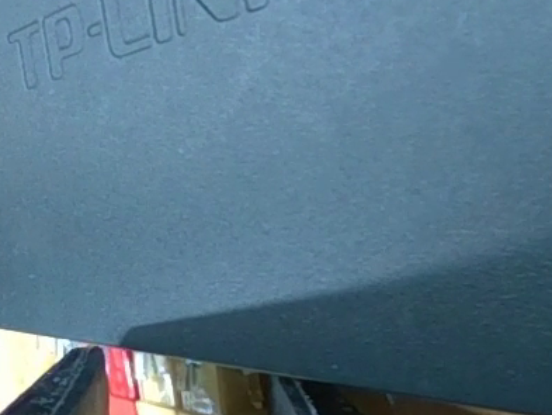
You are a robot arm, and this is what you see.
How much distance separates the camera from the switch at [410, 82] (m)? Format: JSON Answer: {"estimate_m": 0.092}
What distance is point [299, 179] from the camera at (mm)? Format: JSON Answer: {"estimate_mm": 106}
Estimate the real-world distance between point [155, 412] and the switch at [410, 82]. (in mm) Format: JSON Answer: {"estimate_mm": 84}
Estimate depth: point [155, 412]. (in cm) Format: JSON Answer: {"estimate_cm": 15.2}
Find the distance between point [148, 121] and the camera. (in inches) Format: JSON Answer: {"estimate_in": 5.0}
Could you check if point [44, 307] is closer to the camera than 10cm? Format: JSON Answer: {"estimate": false}
